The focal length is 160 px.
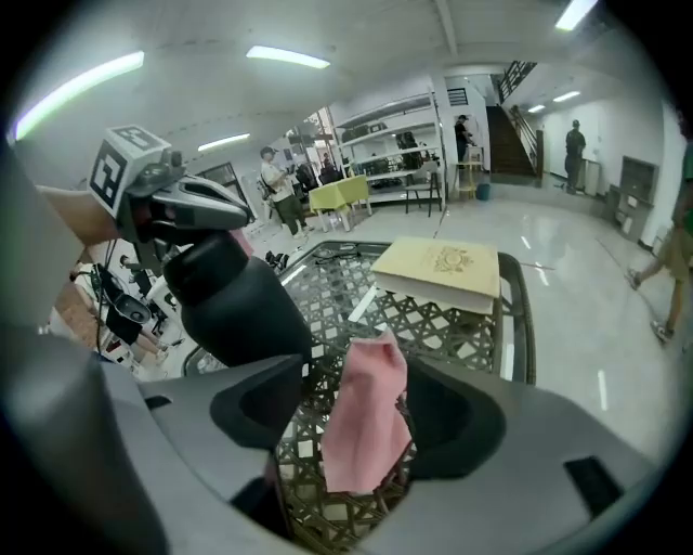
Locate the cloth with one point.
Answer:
[368, 391]

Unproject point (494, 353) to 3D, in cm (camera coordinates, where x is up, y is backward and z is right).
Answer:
(-10.7, -17.6, 20.6)

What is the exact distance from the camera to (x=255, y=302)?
0.16 metres

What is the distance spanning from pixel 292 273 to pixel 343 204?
79.31 inches

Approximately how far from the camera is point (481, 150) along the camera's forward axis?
3012 mm

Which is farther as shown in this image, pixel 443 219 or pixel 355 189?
pixel 355 189

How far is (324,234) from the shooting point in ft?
8.96

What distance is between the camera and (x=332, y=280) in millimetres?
421

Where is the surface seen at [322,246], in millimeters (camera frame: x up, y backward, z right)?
(120, -606, -104)

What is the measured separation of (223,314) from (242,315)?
0.02 metres

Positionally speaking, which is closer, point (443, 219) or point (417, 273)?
point (417, 273)

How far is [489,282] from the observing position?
0.21 meters

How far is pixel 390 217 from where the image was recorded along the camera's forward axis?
253.3 cm

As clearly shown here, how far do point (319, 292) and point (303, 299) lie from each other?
43mm

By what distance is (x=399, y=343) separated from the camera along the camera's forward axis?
0.791ft

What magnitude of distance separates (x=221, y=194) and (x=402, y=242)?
1.156 feet

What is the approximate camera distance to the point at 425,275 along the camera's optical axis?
0.858ft
